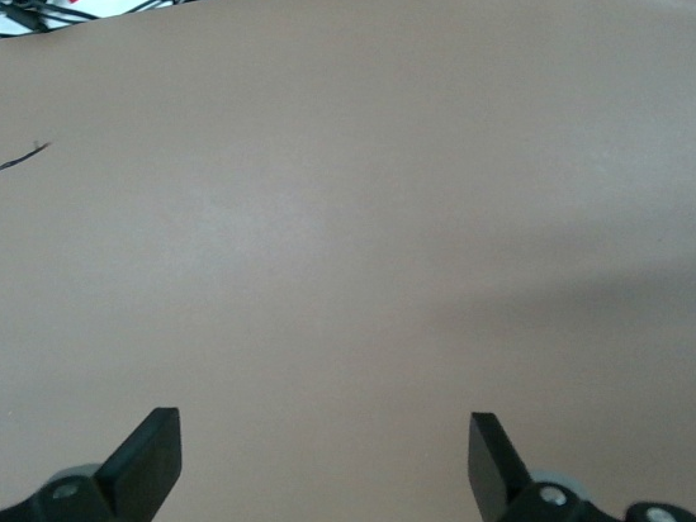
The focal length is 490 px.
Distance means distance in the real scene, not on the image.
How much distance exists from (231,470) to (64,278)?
33.4 centimetres

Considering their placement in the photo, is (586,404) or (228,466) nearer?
(586,404)

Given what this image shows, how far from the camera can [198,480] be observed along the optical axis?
2.118 feet

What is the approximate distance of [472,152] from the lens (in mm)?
591

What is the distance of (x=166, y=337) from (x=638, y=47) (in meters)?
0.68

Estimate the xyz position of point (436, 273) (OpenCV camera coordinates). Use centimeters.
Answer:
(10.9, 1.5, 60.3)

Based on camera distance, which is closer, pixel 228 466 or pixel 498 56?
pixel 498 56

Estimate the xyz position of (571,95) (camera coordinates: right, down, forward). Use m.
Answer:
(0.267, -0.198, 0.577)

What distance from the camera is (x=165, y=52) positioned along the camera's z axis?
61.8 cm

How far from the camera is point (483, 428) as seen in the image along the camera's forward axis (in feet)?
0.45

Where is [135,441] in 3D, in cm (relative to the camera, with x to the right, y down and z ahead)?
(-5.5, 4.7, 12.8)

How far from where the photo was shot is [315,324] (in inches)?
24.41

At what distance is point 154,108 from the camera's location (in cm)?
62.4

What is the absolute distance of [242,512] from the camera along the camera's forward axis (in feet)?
2.11

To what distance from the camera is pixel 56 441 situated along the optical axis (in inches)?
26.00

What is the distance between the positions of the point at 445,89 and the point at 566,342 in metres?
0.34

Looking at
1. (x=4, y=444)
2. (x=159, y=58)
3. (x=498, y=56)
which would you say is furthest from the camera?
(x=4, y=444)

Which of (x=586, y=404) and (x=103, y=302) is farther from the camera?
(x=103, y=302)

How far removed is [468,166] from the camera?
59.2 centimetres

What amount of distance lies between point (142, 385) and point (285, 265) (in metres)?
0.25

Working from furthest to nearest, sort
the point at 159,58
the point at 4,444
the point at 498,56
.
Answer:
1. the point at 4,444
2. the point at 159,58
3. the point at 498,56

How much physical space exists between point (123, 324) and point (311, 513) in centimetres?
34.4

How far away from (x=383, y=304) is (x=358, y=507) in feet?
0.86
